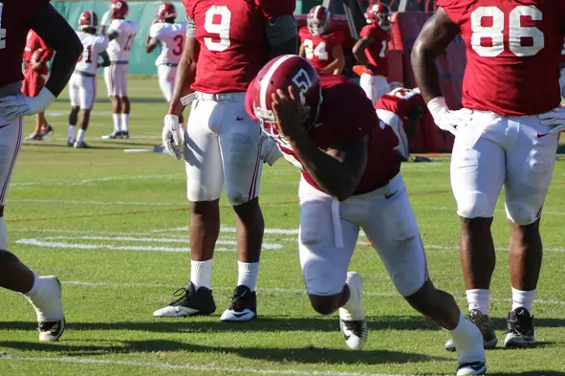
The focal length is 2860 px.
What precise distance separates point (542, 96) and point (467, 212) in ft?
2.28

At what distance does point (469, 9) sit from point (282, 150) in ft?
7.07

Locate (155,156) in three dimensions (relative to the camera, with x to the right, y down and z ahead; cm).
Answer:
(-169, -42, 3804)

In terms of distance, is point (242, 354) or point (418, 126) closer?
point (242, 354)

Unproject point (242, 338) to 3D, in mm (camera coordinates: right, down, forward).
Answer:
(-209, 782, 14916)

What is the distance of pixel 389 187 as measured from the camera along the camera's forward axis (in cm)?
1236

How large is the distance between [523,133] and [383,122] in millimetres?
1640

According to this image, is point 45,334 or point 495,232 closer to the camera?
point 45,334

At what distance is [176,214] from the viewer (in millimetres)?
25690

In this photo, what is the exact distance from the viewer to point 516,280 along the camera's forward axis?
1465 cm

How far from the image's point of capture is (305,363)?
13.6 metres

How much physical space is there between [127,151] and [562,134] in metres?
9.64

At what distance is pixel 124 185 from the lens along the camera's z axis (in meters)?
30.9

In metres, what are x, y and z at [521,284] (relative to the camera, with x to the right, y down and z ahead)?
(1.22, 0.49, 14.59)

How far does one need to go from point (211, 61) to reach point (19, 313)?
183 cm

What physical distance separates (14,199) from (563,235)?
730 centimetres

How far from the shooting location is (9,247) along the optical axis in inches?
839

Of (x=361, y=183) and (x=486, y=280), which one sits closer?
(x=361, y=183)

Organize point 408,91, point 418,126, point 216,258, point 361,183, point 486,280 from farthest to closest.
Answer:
1. point 418,126
2. point 408,91
3. point 216,258
4. point 486,280
5. point 361,183

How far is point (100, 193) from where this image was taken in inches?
1150

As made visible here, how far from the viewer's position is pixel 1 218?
15.6m

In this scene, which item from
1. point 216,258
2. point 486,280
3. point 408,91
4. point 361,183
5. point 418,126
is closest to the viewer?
point 361,183

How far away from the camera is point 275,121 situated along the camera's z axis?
11.5 meters
